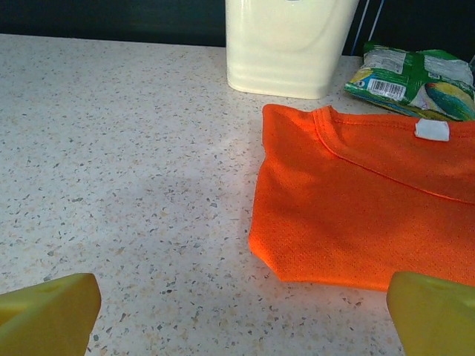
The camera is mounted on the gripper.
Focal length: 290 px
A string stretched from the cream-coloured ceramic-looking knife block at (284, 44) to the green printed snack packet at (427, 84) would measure 16.1 centimeters.
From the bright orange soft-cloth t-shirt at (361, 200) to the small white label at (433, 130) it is 9.7 centimeters.
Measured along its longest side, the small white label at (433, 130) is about 2.6 centimeters.
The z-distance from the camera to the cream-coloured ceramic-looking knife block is 27.0 centimeters.
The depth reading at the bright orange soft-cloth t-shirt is 18.8 centimeters.
